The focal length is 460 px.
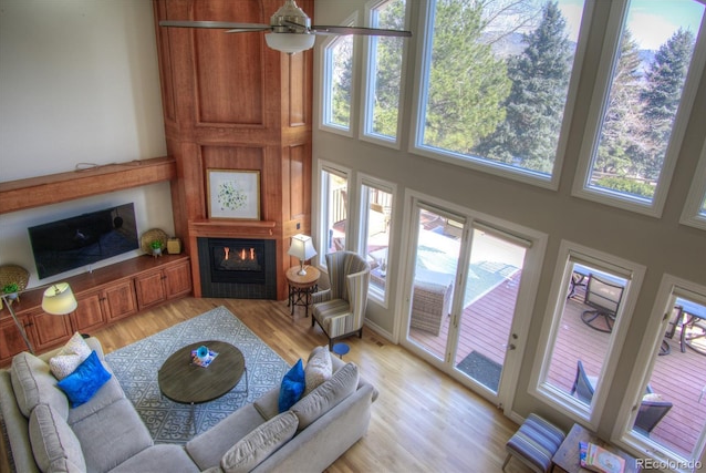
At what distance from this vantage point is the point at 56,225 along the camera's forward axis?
19.5 feet

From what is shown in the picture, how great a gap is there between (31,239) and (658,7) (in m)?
7.07

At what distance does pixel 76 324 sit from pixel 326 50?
5109 millimetres

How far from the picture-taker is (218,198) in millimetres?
6902

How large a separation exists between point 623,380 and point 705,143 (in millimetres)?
2233

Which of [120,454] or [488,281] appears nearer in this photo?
[120,454]

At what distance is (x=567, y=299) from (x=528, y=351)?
0.77 metres

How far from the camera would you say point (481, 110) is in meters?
5.00

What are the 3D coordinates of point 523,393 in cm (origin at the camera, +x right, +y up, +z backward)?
(193, -177, -514)

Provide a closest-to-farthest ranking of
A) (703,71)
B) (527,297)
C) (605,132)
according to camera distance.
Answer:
(703,71) < (605,132) < (527,297)

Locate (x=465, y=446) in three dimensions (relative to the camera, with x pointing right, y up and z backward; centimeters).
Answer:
(121, -227, -492)

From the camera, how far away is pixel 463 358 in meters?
5.82

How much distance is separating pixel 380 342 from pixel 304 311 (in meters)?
1.34

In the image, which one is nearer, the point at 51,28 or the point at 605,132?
the point at 605,132

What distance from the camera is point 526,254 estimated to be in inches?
189

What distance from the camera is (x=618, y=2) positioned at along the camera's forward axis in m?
3.70

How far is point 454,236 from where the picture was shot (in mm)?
5473

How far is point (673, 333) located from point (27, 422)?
18.8 ft

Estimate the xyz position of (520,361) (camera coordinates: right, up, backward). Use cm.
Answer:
(187, -139, -509)

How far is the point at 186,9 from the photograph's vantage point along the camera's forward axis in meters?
5.87

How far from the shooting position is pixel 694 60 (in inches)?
135

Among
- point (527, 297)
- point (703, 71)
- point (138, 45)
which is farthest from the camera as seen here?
point (138, 45)

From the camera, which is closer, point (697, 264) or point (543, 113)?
point (697, 264)
